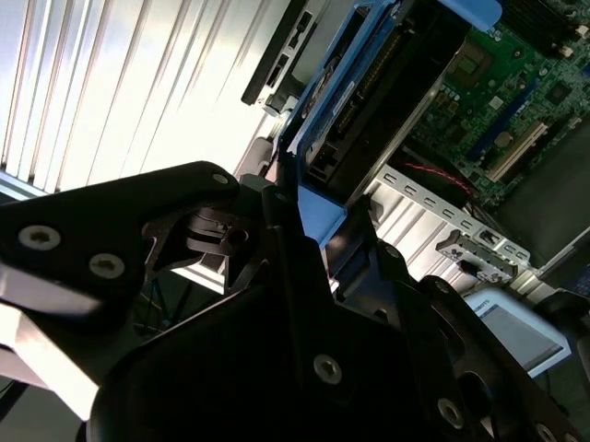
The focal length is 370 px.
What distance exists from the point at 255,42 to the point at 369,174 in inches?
14.07

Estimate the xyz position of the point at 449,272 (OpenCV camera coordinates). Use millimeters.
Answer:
(246, 84, 574)

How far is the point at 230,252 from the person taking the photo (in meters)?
0.110

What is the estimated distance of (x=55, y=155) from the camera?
51.4 centimetres

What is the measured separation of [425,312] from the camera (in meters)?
0.094

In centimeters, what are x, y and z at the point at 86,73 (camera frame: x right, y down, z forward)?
(-26.2, -18.4, 45.7)

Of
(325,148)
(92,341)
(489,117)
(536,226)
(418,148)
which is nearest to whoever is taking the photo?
(92,341)

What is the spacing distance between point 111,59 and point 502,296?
63.9cm

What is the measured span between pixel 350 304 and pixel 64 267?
8.4 centimetres

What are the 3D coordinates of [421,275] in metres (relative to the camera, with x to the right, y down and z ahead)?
(0.204, 0.091, 0.580)

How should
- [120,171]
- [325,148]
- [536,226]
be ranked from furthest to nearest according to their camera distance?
1. [120,171]
2. [536,226]
3. [325,148]

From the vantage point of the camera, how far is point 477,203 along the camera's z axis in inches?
19.48

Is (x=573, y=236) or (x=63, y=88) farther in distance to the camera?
(x=63, y=88)

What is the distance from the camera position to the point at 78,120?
1.597 ft

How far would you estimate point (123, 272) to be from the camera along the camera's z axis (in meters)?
0.068

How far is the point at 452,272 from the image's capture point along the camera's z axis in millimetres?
574

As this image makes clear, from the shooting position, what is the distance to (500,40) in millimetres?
401

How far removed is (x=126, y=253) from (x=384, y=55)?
10.2cm

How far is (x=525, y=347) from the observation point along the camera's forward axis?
0.609 metres

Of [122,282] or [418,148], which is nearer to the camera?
[122,282]

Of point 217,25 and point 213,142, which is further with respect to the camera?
point 213,142

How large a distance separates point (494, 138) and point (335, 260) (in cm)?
40.7

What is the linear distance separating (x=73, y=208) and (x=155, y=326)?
1.882 meters
